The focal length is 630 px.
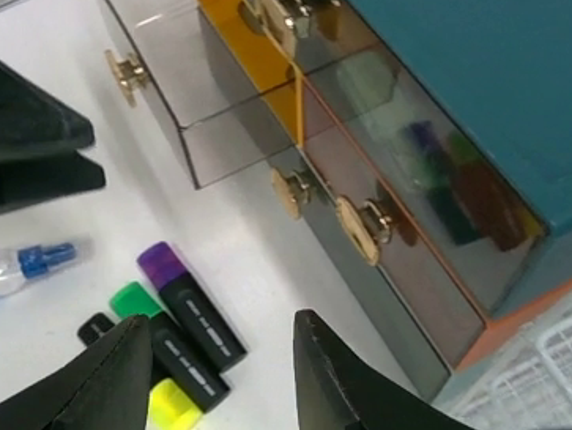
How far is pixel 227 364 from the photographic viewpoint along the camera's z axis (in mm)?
400

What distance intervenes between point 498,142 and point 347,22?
0.086 metres

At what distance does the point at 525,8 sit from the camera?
0.243m

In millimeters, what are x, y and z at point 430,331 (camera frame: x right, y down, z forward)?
(74, 60, 322)

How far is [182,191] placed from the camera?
0.483 m

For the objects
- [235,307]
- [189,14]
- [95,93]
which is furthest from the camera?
[189,14]

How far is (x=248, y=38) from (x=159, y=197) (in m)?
0.153

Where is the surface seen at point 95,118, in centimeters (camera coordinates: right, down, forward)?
(-16.2, -8.2, 52.5)

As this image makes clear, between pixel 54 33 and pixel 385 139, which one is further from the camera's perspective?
pixel 54 33

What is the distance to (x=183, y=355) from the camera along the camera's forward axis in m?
0.401

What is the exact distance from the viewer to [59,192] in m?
0.350

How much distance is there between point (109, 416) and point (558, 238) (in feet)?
0.502

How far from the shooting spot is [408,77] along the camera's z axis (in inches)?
9.19

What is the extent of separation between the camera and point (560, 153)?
0.208 metres

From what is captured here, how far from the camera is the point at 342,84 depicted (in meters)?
0.292

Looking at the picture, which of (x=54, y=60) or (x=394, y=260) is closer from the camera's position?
(x=394, y=260)

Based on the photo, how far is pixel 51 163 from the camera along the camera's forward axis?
0.351m

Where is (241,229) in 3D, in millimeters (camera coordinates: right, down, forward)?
(-33, 11, 464)

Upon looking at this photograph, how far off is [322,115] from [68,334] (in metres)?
0.237

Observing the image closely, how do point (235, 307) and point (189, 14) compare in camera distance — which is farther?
point (189, 14)

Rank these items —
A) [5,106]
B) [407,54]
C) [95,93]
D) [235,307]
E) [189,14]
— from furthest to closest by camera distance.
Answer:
[189,14] > [95,93] > [235,307] > [5,106] > [407,54]

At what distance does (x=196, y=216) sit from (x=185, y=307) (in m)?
0.082

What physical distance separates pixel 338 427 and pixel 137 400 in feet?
0.190
